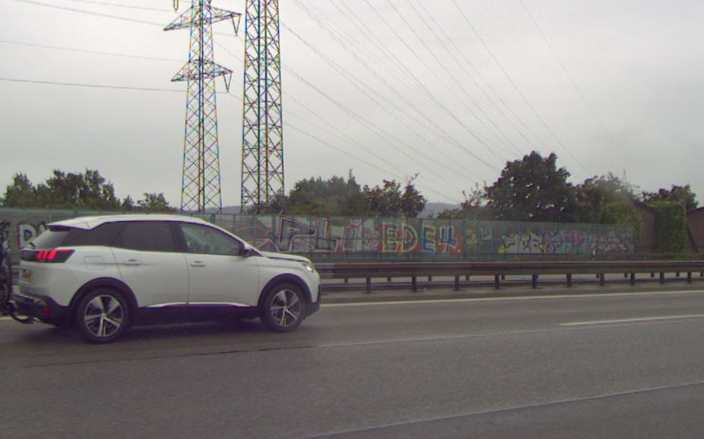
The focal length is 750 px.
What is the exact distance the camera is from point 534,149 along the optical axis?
5812 cm

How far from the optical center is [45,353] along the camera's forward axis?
8443 millimetres

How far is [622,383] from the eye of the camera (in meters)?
7.76

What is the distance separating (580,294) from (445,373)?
10.8m

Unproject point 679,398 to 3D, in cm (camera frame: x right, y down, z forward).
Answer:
(288, 154, 716)

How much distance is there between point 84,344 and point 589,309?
9.60 meters

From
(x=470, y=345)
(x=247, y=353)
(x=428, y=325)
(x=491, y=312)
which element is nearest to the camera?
(x=247, y=353)

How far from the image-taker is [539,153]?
57.9 meters

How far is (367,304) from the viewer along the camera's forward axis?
46.2ft

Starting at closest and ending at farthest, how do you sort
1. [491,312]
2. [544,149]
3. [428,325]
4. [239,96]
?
[428,325] → [491,312] → [544,149] → [239,96]

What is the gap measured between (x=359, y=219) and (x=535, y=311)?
28.0m

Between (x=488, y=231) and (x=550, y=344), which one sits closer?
(x=550, y=344)

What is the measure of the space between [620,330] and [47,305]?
8.33 meters

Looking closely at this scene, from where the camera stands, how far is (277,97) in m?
66.6

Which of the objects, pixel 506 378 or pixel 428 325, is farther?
pixel 428 325

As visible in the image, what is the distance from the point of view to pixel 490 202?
207 feet

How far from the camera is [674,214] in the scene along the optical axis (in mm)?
58596

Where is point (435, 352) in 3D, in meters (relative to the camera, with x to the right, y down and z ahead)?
(0.97, 1.53, 9.16)

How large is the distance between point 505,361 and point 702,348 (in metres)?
3.24

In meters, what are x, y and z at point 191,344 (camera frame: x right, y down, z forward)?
(-1.99, 1.48, 9.07)

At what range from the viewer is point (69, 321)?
8724 mm

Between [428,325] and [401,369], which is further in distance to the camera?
[428,325]

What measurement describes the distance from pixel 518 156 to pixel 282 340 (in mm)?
51145
